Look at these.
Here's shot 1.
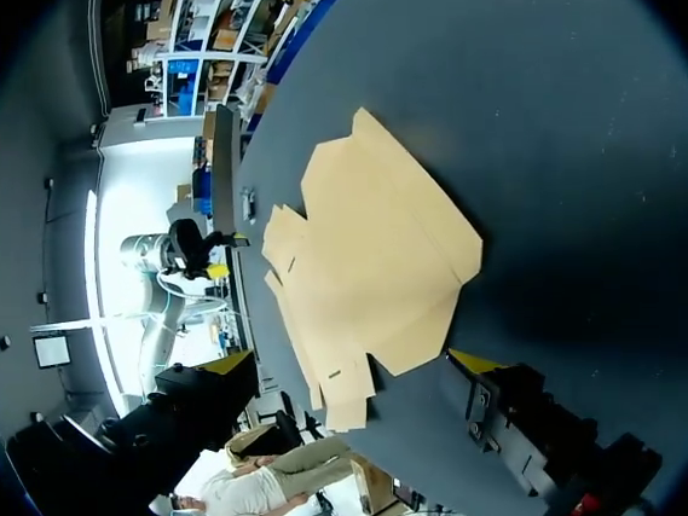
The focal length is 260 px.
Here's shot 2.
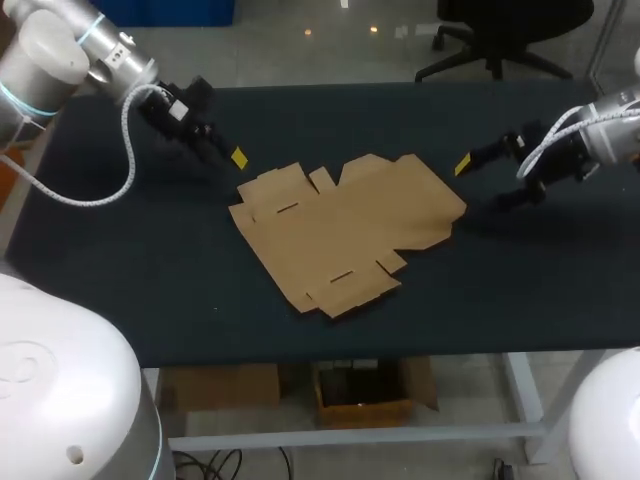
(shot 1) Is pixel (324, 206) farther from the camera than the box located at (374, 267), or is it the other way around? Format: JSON {"result": "pixel (324, 206)"}
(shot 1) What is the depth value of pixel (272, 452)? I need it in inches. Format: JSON {"result_in": 81.3}
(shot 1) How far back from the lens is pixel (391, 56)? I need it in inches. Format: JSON {"result_in": 7.4}
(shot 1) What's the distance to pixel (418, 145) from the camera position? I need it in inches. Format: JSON {"result_in": 7.1}
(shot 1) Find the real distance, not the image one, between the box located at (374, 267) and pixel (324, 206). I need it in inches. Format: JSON {"result_in": 4.4}
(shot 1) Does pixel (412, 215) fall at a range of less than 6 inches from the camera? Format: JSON {"result": false}
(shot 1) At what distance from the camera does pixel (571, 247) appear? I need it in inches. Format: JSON {"result_in": 3.8}
